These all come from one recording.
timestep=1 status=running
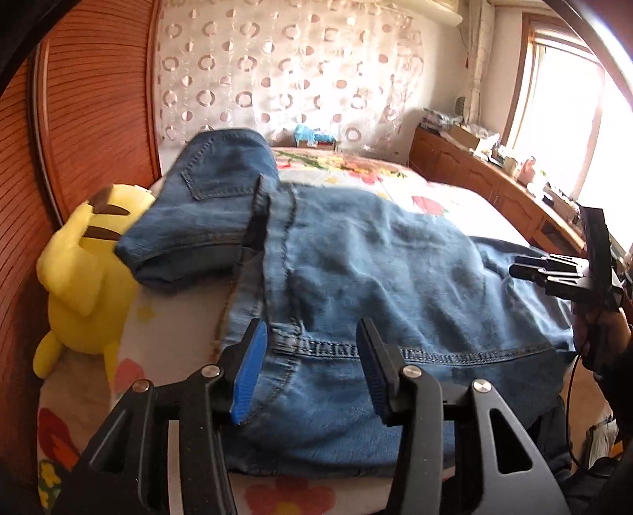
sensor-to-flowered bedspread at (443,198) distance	42.1 centimeters.
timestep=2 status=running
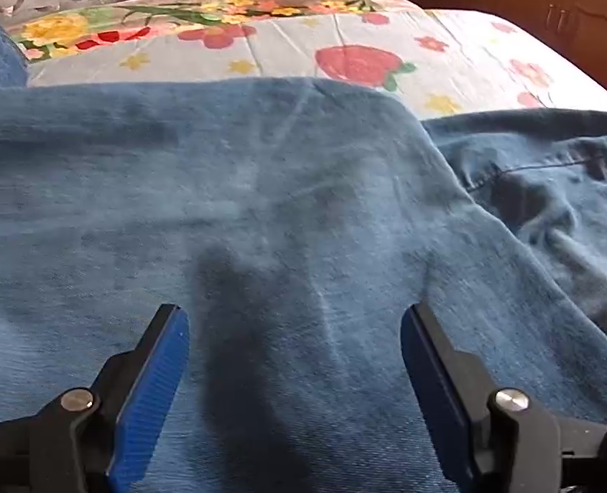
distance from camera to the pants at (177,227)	16.0 centimeters.
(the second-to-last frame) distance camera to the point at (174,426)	10.6 centimeters.
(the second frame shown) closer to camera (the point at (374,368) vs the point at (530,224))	The point at (374,368).
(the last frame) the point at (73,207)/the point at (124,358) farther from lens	The point at (73,207).
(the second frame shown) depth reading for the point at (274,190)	18.0 centimeters.
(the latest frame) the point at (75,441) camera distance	6.4 centimeters.
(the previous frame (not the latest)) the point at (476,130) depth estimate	142.9 centimeters.
